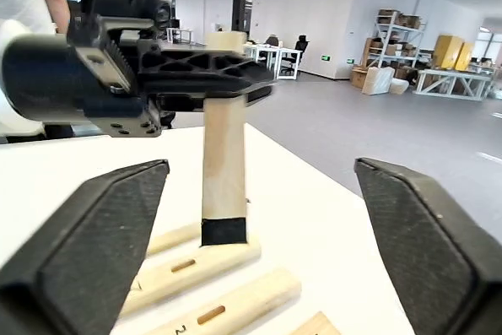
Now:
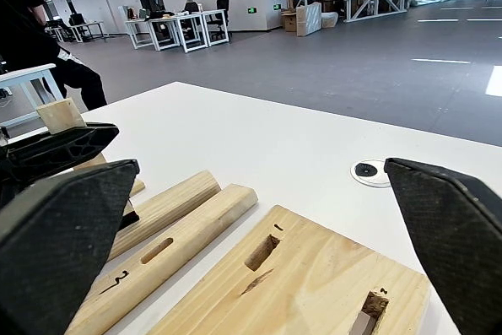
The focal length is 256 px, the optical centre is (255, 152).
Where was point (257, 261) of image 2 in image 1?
out of view
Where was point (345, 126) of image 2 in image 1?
hidden
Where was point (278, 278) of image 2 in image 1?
out of view
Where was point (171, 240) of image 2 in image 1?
[223, 308]
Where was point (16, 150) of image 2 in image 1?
moved
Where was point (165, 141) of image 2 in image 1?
hidden
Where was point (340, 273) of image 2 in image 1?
out of view
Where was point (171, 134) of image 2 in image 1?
hidden
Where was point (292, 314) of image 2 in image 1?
out of view
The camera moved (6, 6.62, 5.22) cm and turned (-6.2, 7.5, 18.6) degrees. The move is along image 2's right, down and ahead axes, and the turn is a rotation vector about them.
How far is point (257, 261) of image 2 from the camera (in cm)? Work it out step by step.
In image 1: out of view, so can't triangulate
Depth ≈ 21.5 cm
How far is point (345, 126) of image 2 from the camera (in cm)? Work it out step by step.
In image 1: hidden, so can't triangulate
Depth ≈ 43.3 cm
